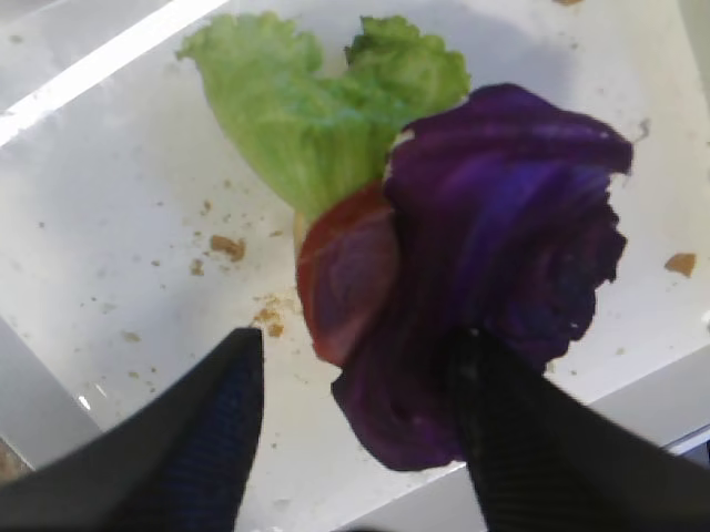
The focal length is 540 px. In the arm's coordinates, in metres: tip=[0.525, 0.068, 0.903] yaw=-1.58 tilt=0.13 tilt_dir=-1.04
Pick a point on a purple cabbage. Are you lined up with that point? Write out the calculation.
Purple cabbage: pixel (506, 221)
Where the gripper would land: (353, 334)
Gap right in the picture ≈ 0.030 m
Gap up in the picture ≈ 0.033 m
Picture right, in the arm's axes = (cos(yaw), sin(yaw)) = (cos(-1.58), sin(-1.58)) = (-0.009, -1.000)
Picture up, in the arm's axes = (-sin(yaw), cos(yaw)) = (1.000, -0.009)
Move = gap right × picture right + gap up × picture up = 0.030 × (-0.009, -1.000) + 0.033 × (1.000, -0.009) = (0.033, -0.030) m
Target = tip + move = (0.525, 0.068) + (0.033, -0.030) = (0.558, 0.038) m
Length of the move = √(0.033² + (-0.030)²) = 0.045 m
Lined up (within 0.02 m)? 0.045 ≥ 0.02, so no
